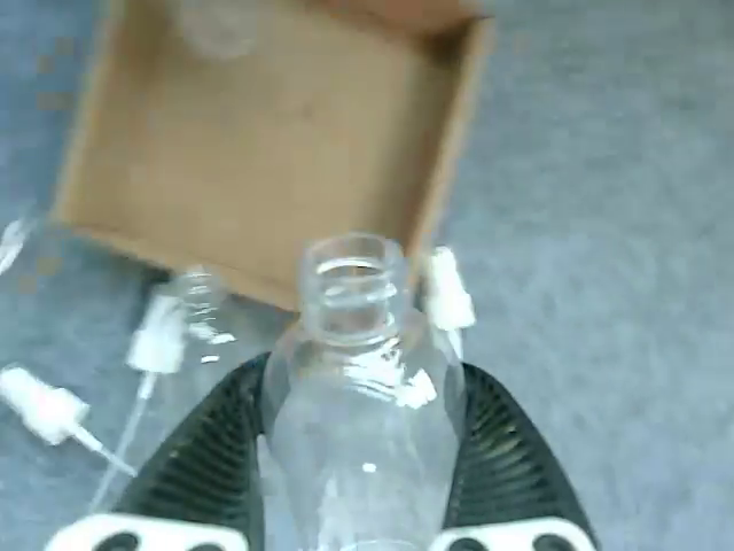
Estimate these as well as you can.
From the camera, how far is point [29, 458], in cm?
25.9cm.
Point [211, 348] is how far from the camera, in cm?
26.6cm.
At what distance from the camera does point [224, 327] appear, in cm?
26.6cm.
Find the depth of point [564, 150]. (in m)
0.279m.
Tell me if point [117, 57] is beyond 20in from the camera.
No.
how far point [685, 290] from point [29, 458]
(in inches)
14.1in.
